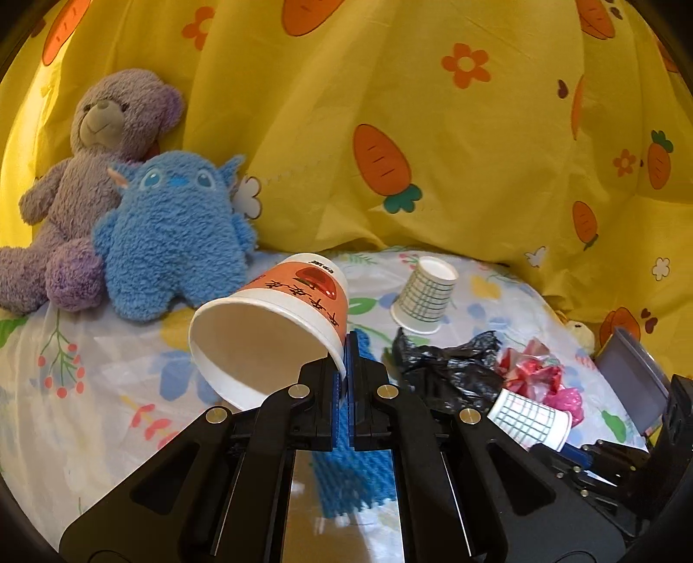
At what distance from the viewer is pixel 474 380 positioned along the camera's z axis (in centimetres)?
18.7

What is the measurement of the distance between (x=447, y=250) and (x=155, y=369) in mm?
474

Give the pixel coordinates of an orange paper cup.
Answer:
[277, 321]

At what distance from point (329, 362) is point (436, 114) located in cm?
40.0

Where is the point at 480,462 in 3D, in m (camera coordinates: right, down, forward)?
(0.034, 0.046, 0.047)

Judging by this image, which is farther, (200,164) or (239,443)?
(200,164)

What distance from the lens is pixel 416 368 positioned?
22.0 centimetres

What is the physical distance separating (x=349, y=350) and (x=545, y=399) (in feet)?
0.833

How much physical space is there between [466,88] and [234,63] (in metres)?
0.335

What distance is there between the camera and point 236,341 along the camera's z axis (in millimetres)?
130

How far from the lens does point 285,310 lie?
0.093m

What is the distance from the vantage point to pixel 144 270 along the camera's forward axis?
0.200 metres

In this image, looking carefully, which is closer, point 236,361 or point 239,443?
point 239,443

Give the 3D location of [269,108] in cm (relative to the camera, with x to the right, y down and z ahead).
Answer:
(-9.6, -21.8, 28.2)

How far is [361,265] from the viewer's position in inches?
15.40

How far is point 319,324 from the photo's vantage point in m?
0.098

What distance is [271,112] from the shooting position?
0.283 metres

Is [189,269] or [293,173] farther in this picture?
[293,173]

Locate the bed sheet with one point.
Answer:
(87, 390)
